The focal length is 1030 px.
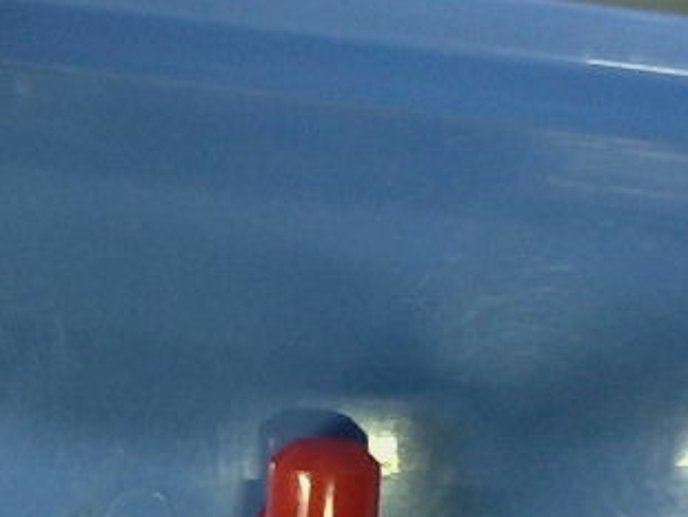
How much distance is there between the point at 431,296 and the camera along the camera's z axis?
0.26m

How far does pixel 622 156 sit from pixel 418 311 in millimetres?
64

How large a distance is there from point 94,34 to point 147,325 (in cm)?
7.1

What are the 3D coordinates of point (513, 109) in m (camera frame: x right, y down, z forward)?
(0.042, -0.036, 0.253)

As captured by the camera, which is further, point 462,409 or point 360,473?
point 462,409

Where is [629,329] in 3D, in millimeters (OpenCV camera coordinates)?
(73, 18, 262)

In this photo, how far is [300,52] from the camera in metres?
0.24

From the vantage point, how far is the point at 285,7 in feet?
0.74

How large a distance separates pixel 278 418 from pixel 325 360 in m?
0.02

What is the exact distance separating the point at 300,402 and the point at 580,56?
10.7 centimetres

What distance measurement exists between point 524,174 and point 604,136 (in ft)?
0.07

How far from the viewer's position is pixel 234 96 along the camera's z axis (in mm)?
253

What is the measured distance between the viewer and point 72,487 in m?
0.26

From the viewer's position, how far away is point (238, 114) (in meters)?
0.25

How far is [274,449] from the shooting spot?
10.16 inches

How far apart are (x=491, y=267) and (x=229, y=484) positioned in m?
0.09

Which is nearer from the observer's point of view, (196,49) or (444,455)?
(196,49)

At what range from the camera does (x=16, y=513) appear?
25.4 cm

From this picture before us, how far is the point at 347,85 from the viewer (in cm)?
24.9

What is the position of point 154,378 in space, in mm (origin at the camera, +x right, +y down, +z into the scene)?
(-47, 30, 255)

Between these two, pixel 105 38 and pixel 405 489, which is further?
pixel 405 489
